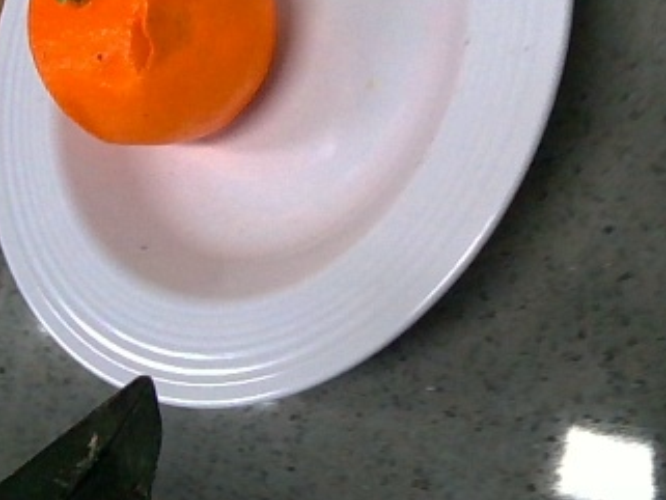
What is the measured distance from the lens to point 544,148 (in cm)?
22.7

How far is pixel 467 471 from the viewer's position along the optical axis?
22.8cm

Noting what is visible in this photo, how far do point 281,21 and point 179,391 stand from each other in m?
0.127

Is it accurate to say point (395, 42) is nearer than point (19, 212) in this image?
Yes

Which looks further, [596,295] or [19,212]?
[19,212]

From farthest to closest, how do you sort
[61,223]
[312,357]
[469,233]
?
[61,223] → [312,357] → [469,233]

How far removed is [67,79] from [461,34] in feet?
0.379

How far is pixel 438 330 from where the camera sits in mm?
239

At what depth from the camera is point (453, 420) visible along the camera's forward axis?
9.16 inches

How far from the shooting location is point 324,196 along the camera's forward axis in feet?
0.858

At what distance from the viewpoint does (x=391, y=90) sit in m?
0.253

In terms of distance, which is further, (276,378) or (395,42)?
(395,42)

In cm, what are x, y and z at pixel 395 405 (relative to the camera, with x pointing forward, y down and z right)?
(24.4, 4.5, 1.9)

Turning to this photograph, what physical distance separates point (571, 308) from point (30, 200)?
0.186 meters

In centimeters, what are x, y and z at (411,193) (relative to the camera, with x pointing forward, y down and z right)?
(21.4, -1.5, 2.1)

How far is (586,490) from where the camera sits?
0.686ft

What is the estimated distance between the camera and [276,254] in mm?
257

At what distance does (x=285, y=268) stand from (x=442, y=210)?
0.193 ft

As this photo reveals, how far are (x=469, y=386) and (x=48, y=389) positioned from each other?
0.172 metres

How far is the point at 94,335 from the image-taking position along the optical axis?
266mm

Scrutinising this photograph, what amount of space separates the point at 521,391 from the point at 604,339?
0.088 ft

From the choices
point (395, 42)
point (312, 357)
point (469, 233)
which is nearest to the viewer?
point (469, 233)

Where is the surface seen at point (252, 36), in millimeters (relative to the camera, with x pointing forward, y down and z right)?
(258, -67, -25)
